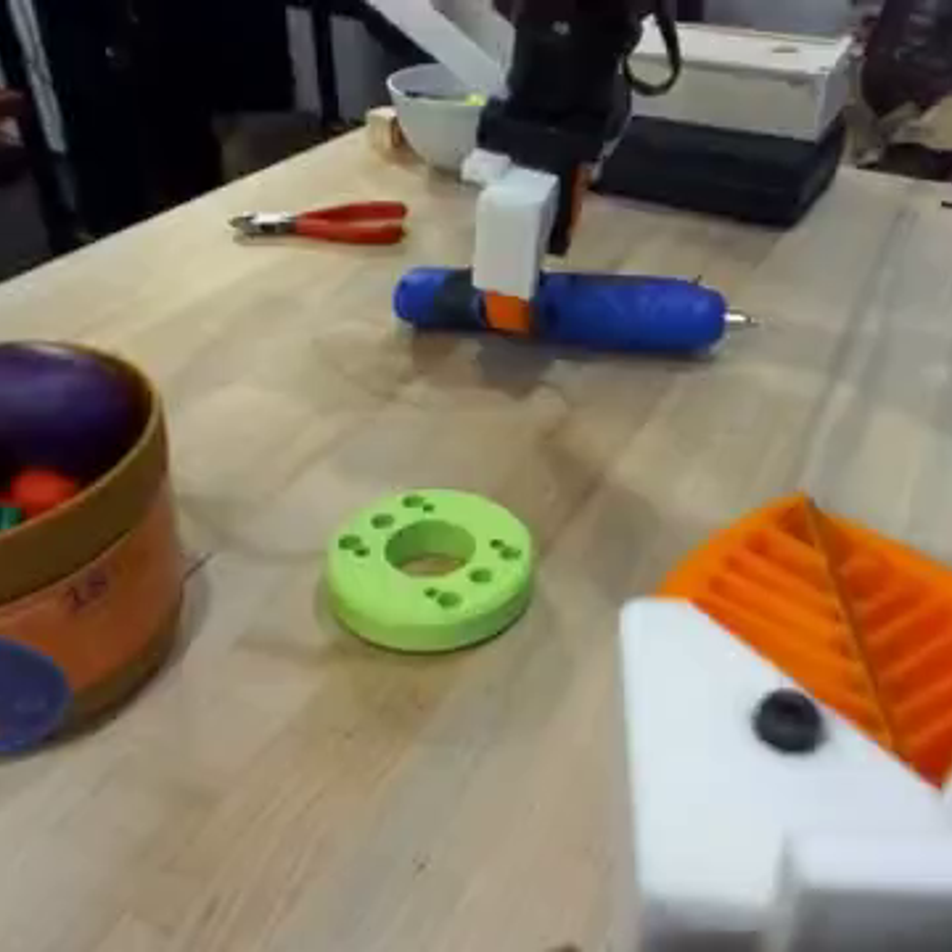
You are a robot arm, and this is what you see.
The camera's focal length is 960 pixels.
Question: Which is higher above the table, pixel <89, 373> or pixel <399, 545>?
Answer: pixel <89, 373>

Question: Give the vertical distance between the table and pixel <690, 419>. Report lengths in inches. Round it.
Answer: 0 inches

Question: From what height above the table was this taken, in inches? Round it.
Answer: 11 inches

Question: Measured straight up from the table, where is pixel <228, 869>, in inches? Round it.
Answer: 0 inches

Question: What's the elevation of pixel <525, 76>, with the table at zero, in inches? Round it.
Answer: 7 inches

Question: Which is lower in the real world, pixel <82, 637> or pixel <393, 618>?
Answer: pixel <393, 618>

